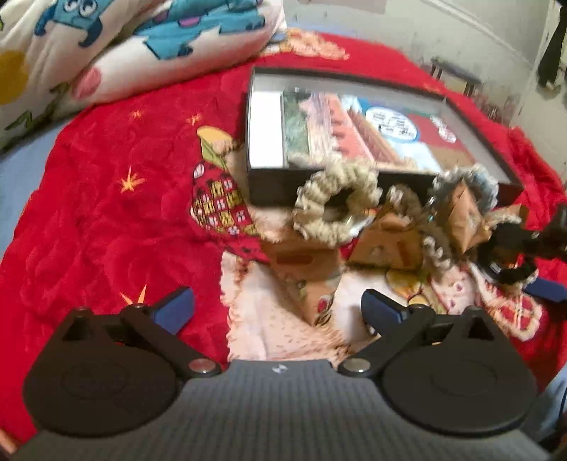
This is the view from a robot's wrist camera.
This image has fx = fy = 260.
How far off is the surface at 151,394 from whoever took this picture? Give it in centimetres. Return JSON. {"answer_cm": 4.5}
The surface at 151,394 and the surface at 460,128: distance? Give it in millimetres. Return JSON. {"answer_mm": 453}
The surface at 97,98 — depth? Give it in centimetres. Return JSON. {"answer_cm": 29.0}
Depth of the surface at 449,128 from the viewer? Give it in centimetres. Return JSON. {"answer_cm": 33.0}
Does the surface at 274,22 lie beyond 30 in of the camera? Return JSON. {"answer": false}
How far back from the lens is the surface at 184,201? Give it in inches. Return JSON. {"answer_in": 8.0}
